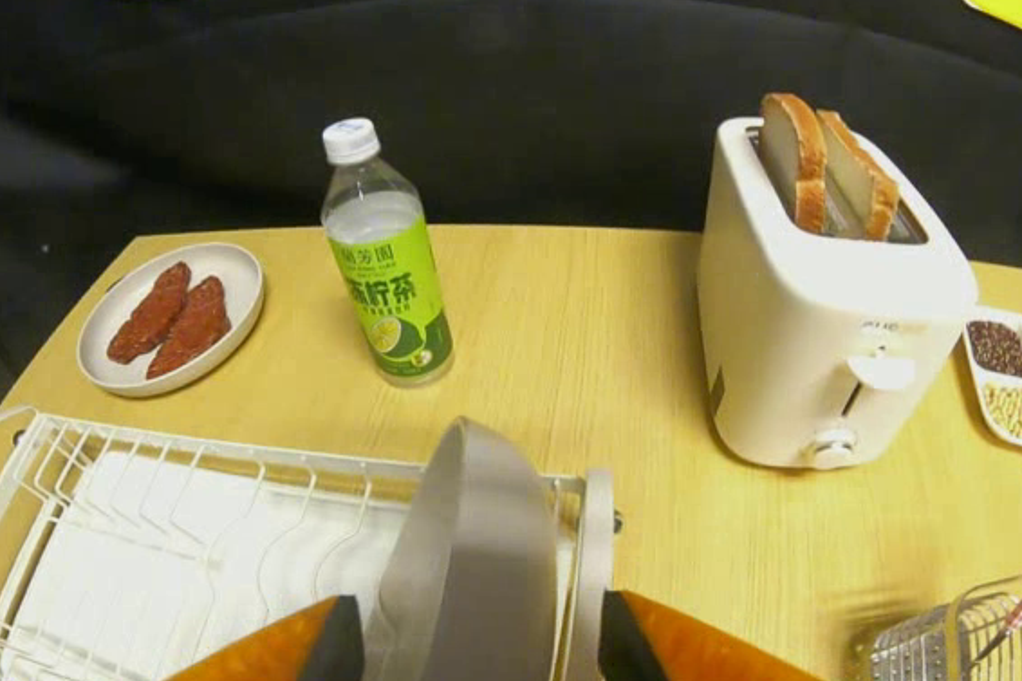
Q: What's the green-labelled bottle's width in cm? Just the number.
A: 5.7
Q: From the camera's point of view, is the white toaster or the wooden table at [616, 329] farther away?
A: wooden table
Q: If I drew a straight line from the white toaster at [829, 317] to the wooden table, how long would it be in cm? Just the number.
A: 21.8
